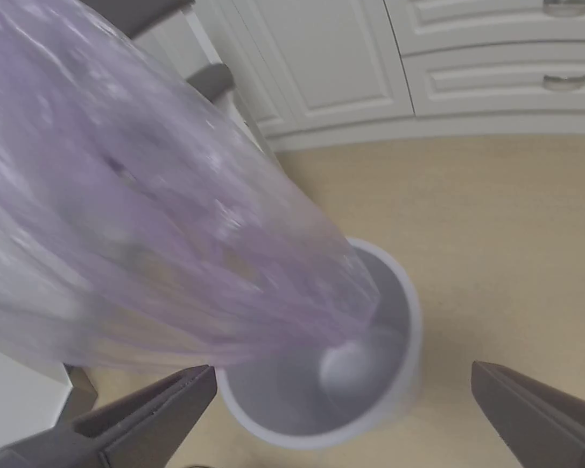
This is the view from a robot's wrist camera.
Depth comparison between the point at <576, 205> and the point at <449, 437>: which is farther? The point at <576, 205>
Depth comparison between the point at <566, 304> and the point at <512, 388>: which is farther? The point at <566, 304>
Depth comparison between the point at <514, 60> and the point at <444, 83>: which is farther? The point at <444, 83>
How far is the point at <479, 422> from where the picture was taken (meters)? Around 0.296 m
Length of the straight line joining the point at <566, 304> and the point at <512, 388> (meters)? Around 0.464 m
